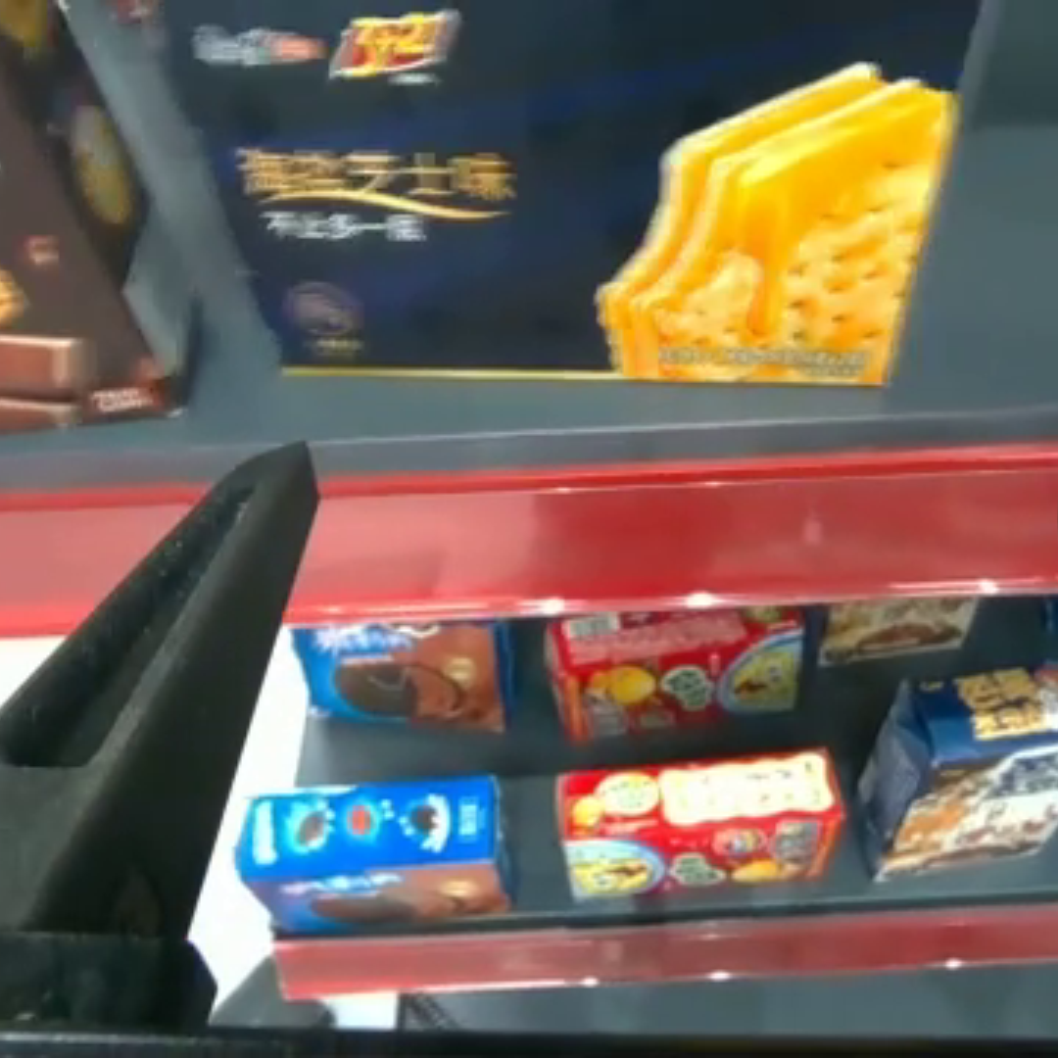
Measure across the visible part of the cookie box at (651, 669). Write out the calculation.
Physical size ≈ 14.7 cm
Opposite edges: (552, 682), (800, 651)
Size in pixels = sqrt((800 - 552)^2 + (682 - 651)^2) = 250 px
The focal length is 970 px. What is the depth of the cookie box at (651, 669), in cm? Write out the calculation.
Depth = focal length * physical size / size in pixels = 970 * 14.7 / 250 = 57.0 cm
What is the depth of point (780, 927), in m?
0.54
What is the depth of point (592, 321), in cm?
23.3
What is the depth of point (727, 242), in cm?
21.3
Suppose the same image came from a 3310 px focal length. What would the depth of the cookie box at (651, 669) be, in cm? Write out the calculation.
Depth = focal length * physical size / size in pixels = 3310 * 14.7 / 250 = 194.6 cm
